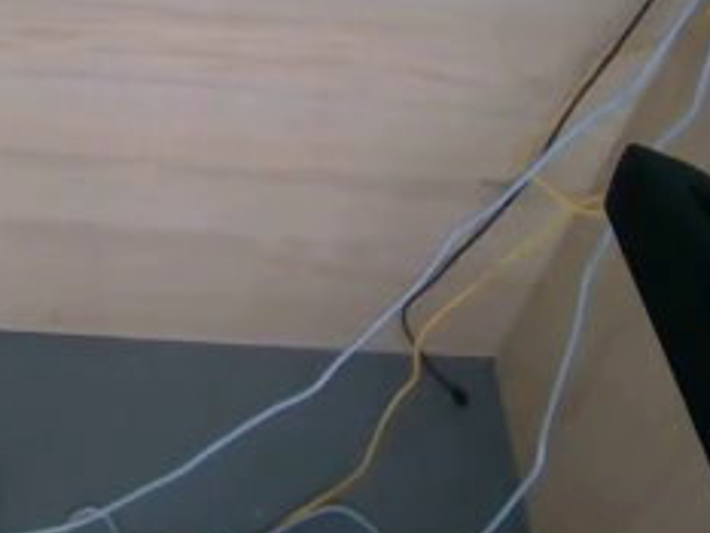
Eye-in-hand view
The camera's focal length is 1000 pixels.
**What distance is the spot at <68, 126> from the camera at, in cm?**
106cm

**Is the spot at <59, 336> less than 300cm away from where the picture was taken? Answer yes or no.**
yes

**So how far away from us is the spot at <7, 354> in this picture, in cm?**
131cm

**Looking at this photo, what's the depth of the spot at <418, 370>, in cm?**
143cm

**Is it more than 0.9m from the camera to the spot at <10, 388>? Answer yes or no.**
yes

